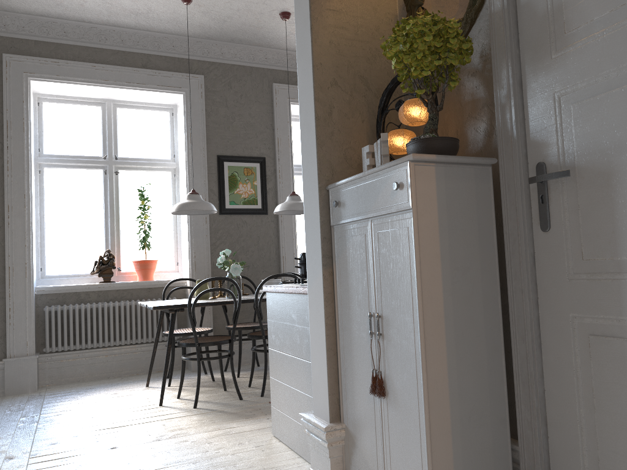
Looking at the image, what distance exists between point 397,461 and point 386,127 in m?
1.42

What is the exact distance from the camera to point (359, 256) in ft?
6.90

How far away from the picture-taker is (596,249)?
160 centimetres

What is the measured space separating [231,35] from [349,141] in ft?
11.7

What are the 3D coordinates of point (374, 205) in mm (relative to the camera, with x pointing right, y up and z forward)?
(137, 106, 1977)

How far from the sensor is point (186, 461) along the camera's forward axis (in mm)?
2729

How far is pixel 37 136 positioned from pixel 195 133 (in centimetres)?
147

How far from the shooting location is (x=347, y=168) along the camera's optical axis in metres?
2.39

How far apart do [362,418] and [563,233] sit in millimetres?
1022

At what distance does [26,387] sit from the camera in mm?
4647

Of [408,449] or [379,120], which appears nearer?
[408,449]

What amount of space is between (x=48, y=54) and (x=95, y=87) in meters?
0.47

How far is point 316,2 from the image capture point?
7.84ft

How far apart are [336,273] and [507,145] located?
861 mm

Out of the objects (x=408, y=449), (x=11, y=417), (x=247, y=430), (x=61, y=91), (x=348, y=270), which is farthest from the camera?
(x=61, y=91)

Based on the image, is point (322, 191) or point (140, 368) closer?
point (322, 191)

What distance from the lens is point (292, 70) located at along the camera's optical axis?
19.8 feet

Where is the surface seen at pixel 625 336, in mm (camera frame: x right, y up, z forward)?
(814, -286, 1530)

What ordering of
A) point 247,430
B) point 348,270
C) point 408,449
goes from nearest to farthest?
point 408,449
point 348,270
point 247,430

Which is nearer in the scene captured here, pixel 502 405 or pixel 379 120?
pixel 502 405

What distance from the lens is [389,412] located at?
6.30 feet

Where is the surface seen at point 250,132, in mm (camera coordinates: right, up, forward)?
(-916, 1090, 5765)

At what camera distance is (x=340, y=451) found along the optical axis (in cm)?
225
